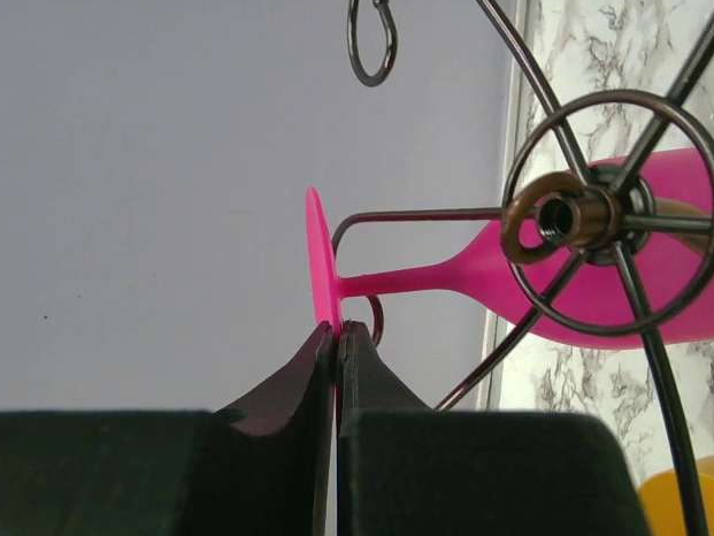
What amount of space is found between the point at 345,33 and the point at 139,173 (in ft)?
0.806

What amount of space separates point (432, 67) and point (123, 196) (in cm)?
35.3

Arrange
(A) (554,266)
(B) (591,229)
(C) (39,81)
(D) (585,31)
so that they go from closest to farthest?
1. (B) (591,229)
2. (A) (554,266)
3. (C) (39,81)
4. (D) (585,31)

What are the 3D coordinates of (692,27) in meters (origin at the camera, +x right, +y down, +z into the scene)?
(0.275, -0.197, 0.366)

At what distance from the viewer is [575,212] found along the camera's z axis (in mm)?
97

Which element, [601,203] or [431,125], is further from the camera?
[431,125]

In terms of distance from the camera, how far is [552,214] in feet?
0.327

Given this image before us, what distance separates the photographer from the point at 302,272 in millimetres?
489

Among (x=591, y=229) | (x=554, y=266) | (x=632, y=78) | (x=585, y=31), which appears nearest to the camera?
(x=591, y=229)

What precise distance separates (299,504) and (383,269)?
18.72 inches

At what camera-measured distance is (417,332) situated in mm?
568

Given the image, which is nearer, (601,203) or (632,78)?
(601,203)

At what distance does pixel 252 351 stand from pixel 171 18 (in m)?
0.322

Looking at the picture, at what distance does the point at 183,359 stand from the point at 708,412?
0.475 meters

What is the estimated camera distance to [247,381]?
0.484 meters

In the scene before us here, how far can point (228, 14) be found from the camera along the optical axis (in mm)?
414

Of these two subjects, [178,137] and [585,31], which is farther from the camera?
[585,31]

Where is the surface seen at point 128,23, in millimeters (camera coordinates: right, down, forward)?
(-194, -207, 384)

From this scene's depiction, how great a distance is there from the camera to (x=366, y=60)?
47.7 centimetres

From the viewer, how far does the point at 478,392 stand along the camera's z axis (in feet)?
2.051

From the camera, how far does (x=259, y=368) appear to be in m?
0.487

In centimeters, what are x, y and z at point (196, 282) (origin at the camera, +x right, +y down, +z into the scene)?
(-15.8, 1.4, 44.4)

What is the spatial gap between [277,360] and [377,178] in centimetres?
23.0
